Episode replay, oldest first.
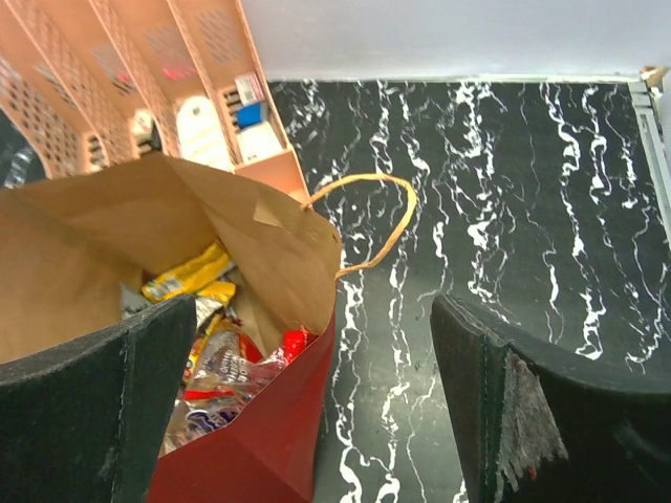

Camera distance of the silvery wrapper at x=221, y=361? Depth: 370 millimetres.
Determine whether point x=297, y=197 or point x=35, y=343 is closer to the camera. Point x=35, y=343.
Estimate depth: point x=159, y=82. 648 millimetres from the camera.
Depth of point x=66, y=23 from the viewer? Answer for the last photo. 546 millimetres or so.
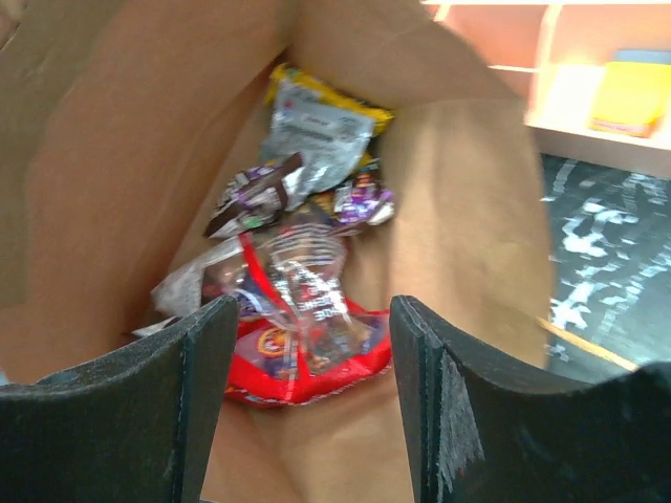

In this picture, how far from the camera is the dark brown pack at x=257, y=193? Somewhere near 335 millimetres.
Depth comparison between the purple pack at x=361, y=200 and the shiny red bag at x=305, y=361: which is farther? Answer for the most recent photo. My answer is the purple pack.
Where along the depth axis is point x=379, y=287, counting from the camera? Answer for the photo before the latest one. Roughly 530 millimetres from the viewpoint.
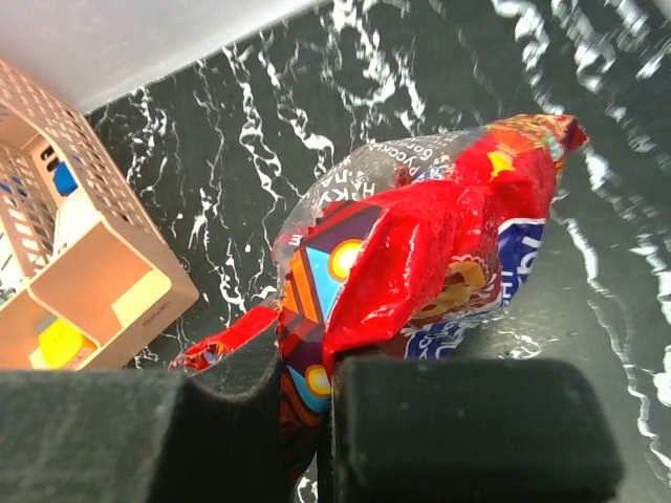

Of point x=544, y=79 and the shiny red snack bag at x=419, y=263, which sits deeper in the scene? Point x=544, y=79 is the farther one.
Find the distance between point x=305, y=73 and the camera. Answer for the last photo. The depth is 430 millimetres.
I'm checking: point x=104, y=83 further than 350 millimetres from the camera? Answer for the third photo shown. yep
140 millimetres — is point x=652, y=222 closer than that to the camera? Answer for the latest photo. nope
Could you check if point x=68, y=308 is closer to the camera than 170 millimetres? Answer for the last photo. nope
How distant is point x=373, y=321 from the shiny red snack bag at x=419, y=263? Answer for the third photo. Approximately 16 millimetres.
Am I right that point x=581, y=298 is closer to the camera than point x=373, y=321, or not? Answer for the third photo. nope
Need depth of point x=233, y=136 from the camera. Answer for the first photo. 643 millimetres or so.
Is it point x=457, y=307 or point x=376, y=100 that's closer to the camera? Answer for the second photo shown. Point x=457, y=307 is the nearer one.
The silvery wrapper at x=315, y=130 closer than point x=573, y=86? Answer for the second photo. nope
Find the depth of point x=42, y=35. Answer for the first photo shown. 500 millimetres from the camera.
